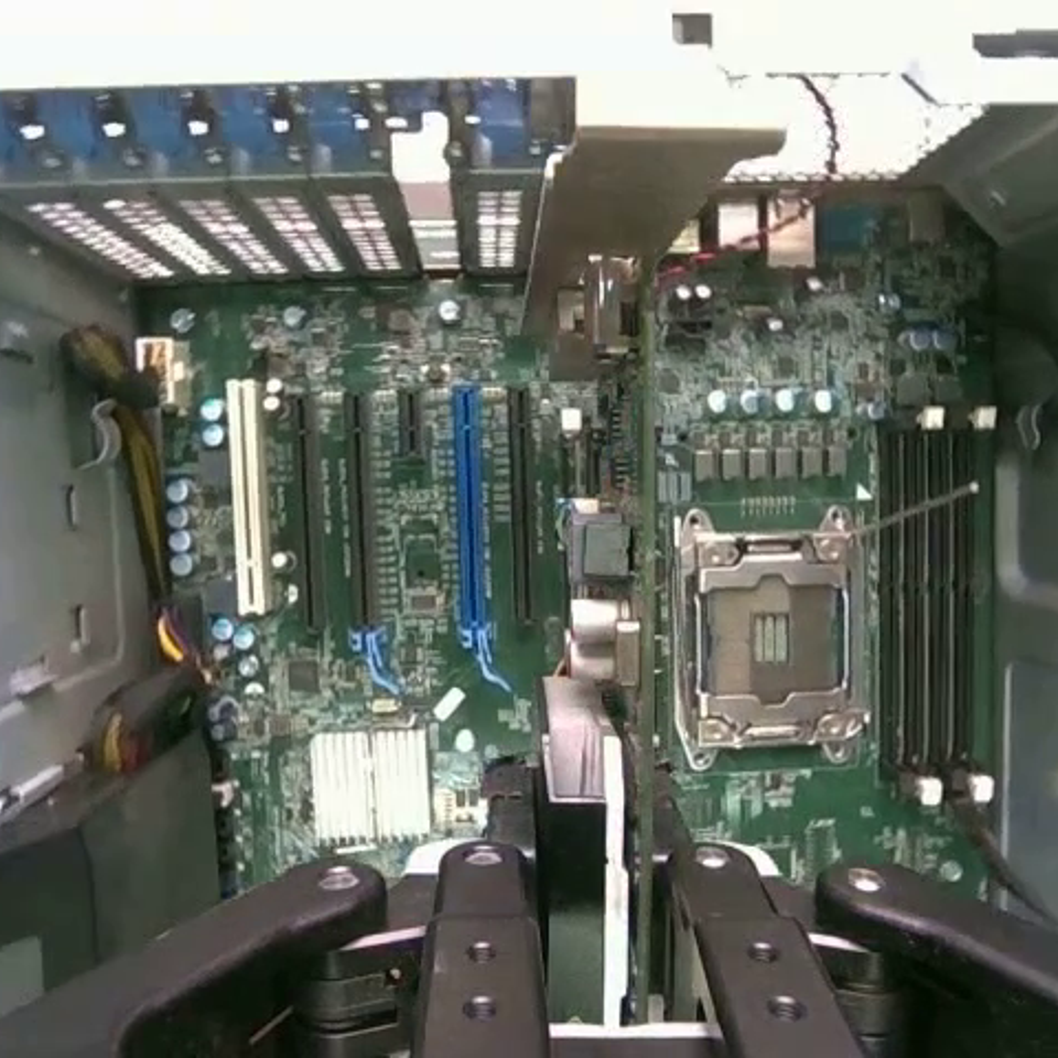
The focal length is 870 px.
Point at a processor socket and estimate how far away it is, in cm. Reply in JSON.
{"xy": [763, 600], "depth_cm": 33.8}
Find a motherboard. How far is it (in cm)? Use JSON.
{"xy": [406, 501], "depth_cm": 33.3}
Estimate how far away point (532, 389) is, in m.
0.332
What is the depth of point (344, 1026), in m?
0.095
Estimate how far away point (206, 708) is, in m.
0.326
